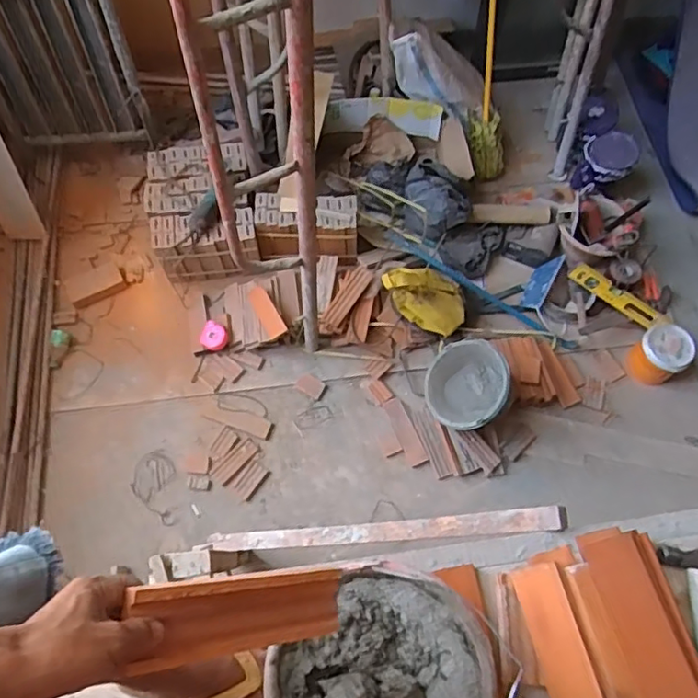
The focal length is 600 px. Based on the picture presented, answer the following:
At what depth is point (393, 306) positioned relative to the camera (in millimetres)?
2029

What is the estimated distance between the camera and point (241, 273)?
210.8cm

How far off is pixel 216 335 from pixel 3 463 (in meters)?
0.785

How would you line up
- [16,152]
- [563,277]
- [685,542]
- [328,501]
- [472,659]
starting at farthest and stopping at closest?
[16,152] > [563,277] > [328,501] > [685,542] > [472,659]

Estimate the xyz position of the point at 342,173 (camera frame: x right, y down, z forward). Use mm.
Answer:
(-25, -670, 2282)

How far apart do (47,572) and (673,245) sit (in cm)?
250.8

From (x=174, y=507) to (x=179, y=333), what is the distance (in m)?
0.609

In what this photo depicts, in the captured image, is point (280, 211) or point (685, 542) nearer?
point (685, 542)

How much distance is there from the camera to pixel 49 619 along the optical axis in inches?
15.50

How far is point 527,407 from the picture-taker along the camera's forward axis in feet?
6.532

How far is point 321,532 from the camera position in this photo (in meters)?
1.157

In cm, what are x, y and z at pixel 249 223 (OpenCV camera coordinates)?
(-33.6, -42.3, 202.0)

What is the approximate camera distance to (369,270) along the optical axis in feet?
6.868

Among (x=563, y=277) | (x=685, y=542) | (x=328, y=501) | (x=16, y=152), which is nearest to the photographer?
(x=685, y=542)

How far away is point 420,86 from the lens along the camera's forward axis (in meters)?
2.161

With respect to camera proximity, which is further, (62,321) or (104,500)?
(62,321)

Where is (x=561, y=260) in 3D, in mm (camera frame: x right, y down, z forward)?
(712, -296, 2008)

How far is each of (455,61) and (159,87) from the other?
4.061 ft

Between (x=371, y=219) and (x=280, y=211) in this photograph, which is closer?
(x=280, y=211)

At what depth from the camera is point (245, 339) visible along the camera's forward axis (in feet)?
6.561

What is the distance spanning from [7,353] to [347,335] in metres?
1.157

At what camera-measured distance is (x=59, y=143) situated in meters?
2.338

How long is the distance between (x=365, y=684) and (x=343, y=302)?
1.481m
